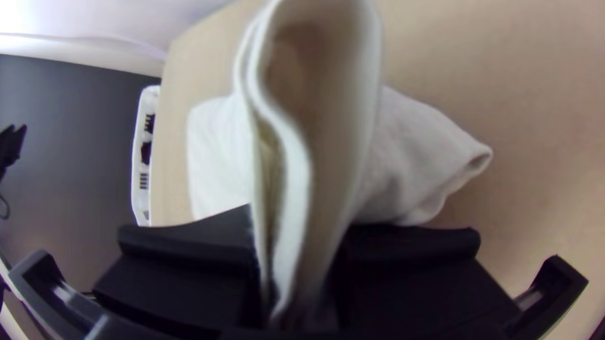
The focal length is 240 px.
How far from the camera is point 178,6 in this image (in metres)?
0.430

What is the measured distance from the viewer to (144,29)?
54.2 centimetres

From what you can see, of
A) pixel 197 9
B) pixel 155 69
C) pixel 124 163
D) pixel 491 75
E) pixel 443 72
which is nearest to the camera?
pixel 491 75

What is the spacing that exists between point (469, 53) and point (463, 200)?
9.6 centimetres

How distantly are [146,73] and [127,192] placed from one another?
804 mm

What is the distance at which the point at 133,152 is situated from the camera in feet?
2.816

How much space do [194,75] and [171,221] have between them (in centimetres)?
31.8

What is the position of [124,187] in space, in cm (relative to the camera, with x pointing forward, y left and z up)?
(125.0, 118.5, -16.8)

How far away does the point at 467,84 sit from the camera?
0.116 metres

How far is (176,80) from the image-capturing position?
1.469ft

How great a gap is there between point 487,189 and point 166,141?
566 mm

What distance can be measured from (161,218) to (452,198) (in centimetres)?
61.7

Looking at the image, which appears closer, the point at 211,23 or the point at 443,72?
the point at 443,72

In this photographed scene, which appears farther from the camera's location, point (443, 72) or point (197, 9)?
point (197, 9)

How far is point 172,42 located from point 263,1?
0.429 m

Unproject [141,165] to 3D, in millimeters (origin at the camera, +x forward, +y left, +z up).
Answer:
(896, 727, -4)

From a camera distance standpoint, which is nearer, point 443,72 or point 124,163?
point 443,72

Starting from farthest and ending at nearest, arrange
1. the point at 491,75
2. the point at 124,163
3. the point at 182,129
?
the point at 124,163 > the point at 182,129 > the point at 491,75

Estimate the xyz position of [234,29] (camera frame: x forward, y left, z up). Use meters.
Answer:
(0.289, 0.101, 0.201)

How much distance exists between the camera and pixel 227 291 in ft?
0.124

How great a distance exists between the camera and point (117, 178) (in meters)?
1.200

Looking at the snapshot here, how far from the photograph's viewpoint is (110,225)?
1.173m

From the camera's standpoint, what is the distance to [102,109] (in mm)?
1034
